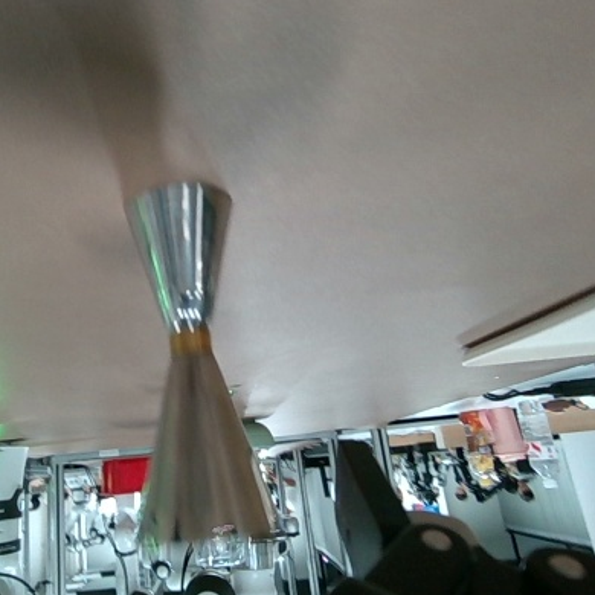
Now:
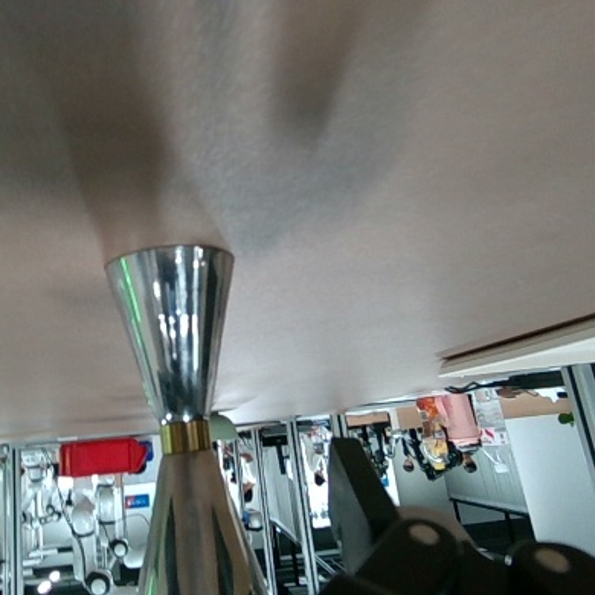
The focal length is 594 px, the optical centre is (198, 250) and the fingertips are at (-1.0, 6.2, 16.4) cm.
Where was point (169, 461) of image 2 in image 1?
[178, 367]
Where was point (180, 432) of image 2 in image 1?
[187, 343]
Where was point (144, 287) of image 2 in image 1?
[156, 223]
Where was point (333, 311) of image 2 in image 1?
[341, 274]
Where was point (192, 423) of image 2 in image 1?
[197, 330]
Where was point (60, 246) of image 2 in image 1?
[83, 180]
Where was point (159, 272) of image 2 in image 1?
[167, 204]
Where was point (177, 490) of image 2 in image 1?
[182, 400]
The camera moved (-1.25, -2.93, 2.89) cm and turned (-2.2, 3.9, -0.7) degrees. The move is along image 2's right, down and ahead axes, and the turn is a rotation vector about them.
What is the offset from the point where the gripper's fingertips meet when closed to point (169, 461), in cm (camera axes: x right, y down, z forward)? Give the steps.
Same point in image 1: (178, 367)
Lens distortion: small
Corrected for the turn = (178, 367) rotated by (2.2, -3.9, 0.7) degrees = (136, 343)
Parallax in y = 343 - 461 = -118 px
Pixels from centre = 343 - 250 = 93 px
Depth = (focal length * move down - pixels from centre * move ahead) / parallax = (594 * (-2.93) - 93 * 2.89) / (-118) = (-1740.42 - 268.77) / (-118) = -2009.19 / (-118) = 17.0 cm
Right of the camera = (x - centre x) * depth / focal length = (169 - 198) * 17.0 / 594 = -0.8 cm
Down from the camera = (y - centre y) * depth / focal length = (461 - 250) * 17.0 / 594 = 6.0 cm
Offset = (right, down, depth) - fingertips = (-0.8, 6.0, 17.0) - (-1.0, 6.2, 16.4) = (0.2, -0.2, 0.6) cm
Between the fingers? maybe
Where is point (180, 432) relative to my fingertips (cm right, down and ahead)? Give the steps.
Same point in image 1: (187, 343)
Lens distortion: small
Corrected for the turn = (187, 343) rotated by (2.2, -3.9, 0.7) degrees = (146, 320)
Parallax in y = 320 - 432 = -112 px
Pixels from centre = 320 - 250 = 70 px
Depth = (focal length * move down - pixels from centre * move ahead) / parallax = (594 * (-2.93) - 70 * 2.89) / (-112) = (-1740.42 - 202.3) / (-112) = -1942.72 / (-112) = 17.3 cm
Right of the camera = (x - centre x) * depth / focal length = (180 - 198) * 17.3 / 594 = -0.5 cm
Down from the camera = (y - centre y) * depth / focal length = (432 - 250) * 17.3 / 594 = 5.3 cm
Offset = (right, down, depth) - fingertips = (-0.5, 5.3, 17.3) - (-1.0, 6.2, 16.4) = (0.5, -0.9, 0.9) cm
Between the fingers? maybe
